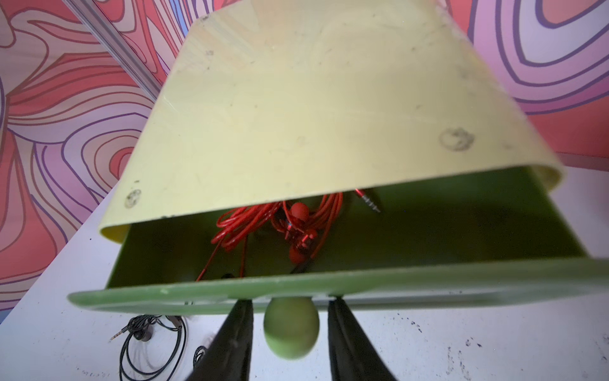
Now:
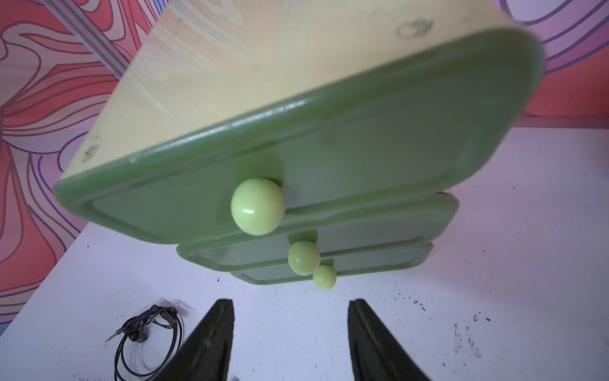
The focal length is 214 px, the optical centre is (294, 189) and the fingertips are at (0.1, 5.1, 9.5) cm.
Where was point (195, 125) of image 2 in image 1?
[244, 196]
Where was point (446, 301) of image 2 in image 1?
[441, 324]
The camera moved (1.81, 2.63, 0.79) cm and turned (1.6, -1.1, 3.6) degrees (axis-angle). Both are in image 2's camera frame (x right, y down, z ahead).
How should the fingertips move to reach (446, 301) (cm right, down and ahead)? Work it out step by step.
Match in image 1: (441, 324)
Lens distortion: small, but non-square pixels can throw off triangulation
Depth by eye: about 20.8 cm
Right of the camera: about 14.9 cm
Down from the camera: about 10.2 cm
From the fingertips = (right, down, depth) - fingertips = (14.9, 10.2, 20.8) - (0.1, 5.1, 9.5) = (14.8, 5.1, 11.3) cm
If I closed now, would that point be between the fingertips? no
